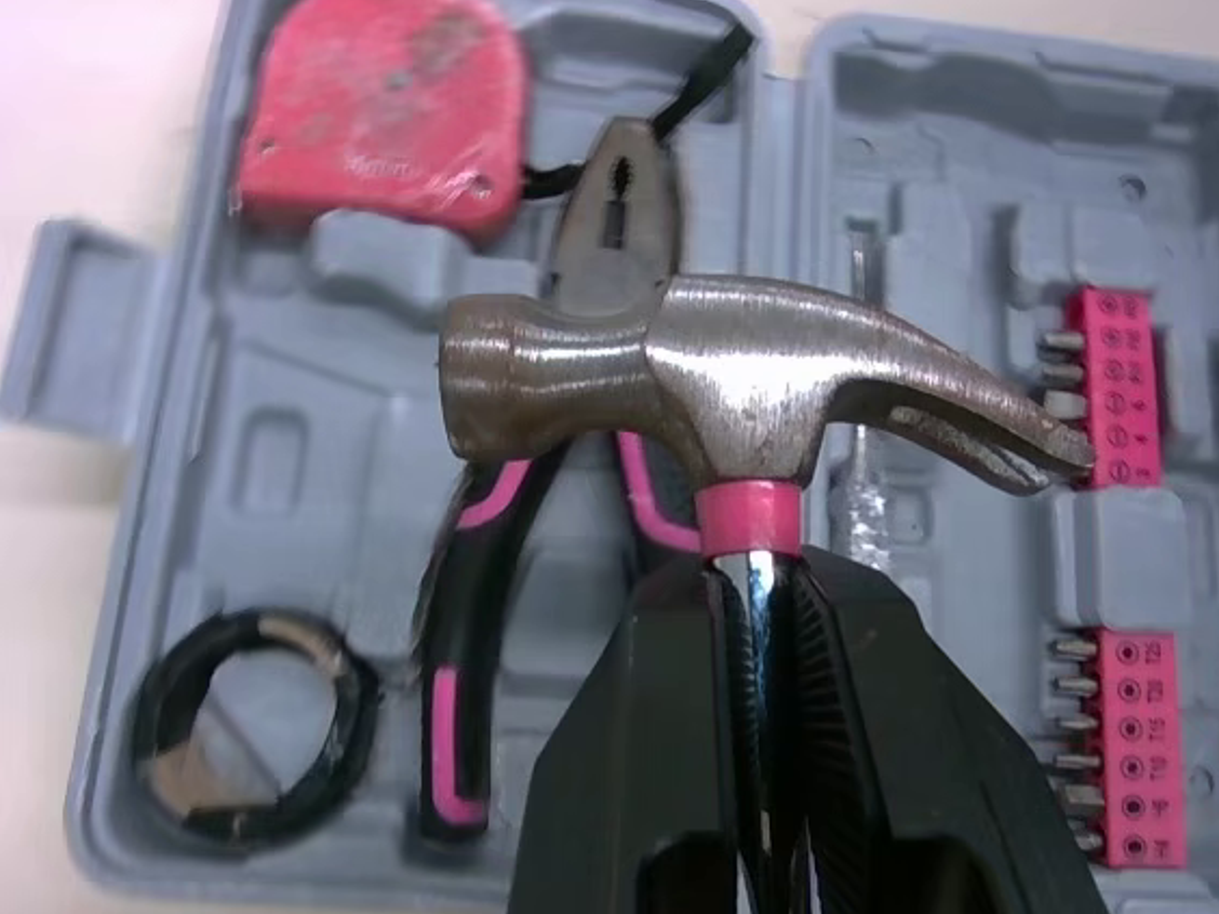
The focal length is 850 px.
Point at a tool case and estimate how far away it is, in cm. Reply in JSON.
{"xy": [1014, 167], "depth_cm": 19.8}
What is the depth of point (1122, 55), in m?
0.195
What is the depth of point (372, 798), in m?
0.163
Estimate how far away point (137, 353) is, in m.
0.169
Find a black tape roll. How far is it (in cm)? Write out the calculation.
Position in the image: (173, 772)
Edges: (175, 648), (334, 807)
Size in the image = sqrt((334 - 175)**2 + (807 - 648)**2) = 225 px
Actual size ~ 4.3 cm
Distance = focal length * actual size / size in the image = 850 * 4.3 / 225 = 16.2 cm
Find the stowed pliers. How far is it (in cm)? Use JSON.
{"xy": [614, 253], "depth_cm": 18.2}
